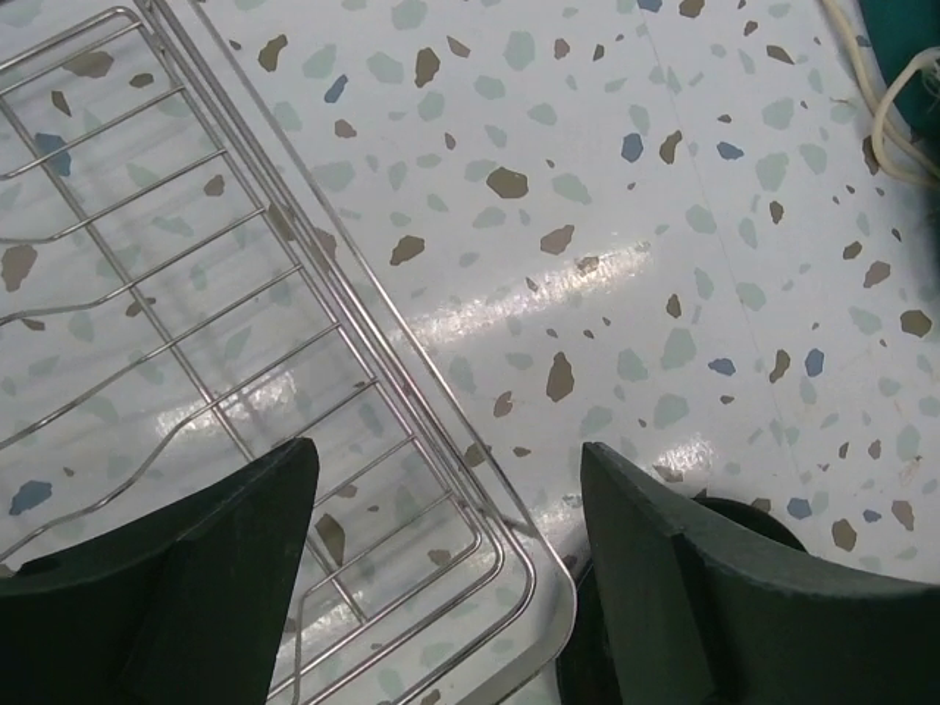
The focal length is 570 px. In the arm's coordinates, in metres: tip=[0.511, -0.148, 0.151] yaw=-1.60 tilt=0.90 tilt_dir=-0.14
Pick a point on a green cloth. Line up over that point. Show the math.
Green cloth: pixel (902, 28)
Spot straight below the gripper: (421, 419)
Offset right in the picture ≈ 0.261 m
Offset up in the picture ≈ 0.213 m
Picture right, in the arm's axes = (cos(yaw), sin(yaw)) = (cos(-1.60), sin(-1.60)) = (-0.029, -1.000)
Picture up, in the arm's axes = (-sin(yaw), cos(yaw)) = (1.000, -0.029)
Move = offset right × picture right + offset up × picture up = 0.261 × (-0.029, -1.000) + 0.213 × (1.000, -0.029) = (0.205, -0.267) m
Goal = tip + move = (0.511, -0.148) + (0.205, -0.267) = (0.716, -0.415) m
Length of the move = √(0.205² + (-0.267)²) = 0.337 m
Already lined up (within 0.02 m)? 0.337 ≥ 0.02, so no
